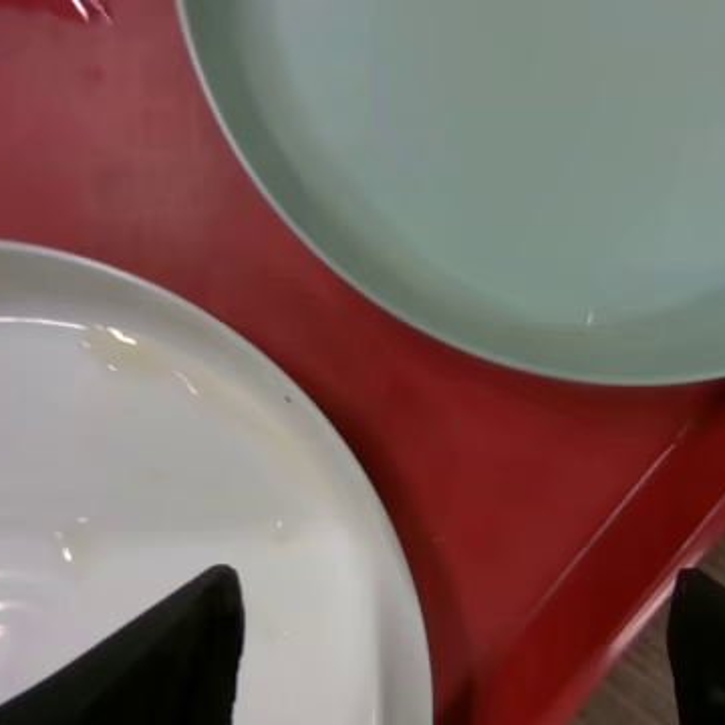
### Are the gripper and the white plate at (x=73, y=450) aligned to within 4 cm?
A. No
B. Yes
A. No

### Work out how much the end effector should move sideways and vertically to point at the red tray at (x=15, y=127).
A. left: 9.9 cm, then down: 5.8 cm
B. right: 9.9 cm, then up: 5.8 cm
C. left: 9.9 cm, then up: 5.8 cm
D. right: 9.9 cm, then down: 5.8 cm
C. left: 9.9 cm, then up: 5.8 cm

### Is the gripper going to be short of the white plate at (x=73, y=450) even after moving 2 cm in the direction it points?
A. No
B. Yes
B. Yes

